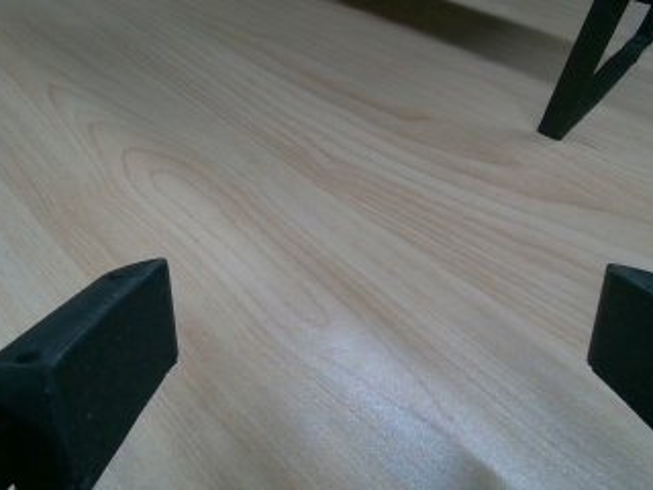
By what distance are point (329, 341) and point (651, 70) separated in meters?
0.24

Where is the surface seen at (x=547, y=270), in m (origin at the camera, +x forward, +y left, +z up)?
(0.125, -0.063, -0.007)

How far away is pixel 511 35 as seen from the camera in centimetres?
25.0

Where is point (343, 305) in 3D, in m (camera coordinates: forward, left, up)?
(0.112, -0.004, -0.015)

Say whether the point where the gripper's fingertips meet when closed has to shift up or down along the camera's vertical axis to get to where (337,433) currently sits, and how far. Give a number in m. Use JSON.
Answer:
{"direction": "down", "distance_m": 0.032}

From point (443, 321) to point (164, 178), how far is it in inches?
3.74

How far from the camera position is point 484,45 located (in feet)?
0.77

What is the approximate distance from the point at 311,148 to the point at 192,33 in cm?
11.1

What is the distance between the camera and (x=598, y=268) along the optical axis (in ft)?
0.41

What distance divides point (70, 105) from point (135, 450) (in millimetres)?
136

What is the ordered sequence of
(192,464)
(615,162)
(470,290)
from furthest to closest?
1. (615,162)
2. (470,290)
3. (192,464)

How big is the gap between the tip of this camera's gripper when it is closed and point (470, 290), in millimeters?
27

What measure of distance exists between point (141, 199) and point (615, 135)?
18.4 cm

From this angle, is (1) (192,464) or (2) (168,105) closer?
(1) (192,464)

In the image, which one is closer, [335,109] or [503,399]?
[503,399]

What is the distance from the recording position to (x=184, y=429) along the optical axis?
8.8 cm

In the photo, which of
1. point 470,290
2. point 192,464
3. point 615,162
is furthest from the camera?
point 615,162

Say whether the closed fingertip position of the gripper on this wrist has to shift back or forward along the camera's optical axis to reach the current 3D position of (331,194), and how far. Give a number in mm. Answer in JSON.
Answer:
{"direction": "forward", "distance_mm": 29}

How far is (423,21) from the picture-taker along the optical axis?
0.26 meters

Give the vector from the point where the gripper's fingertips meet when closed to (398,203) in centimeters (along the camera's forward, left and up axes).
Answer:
(2.8, -1.1, 2.0)

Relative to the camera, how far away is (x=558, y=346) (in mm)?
107

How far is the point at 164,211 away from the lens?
0.430ft

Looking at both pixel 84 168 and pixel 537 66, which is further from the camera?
pixel 537 66

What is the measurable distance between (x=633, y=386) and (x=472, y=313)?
0.04 m

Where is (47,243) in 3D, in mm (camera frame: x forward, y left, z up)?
(119, 74, 0)

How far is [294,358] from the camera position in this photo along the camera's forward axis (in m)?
0.10

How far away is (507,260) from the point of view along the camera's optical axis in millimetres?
126
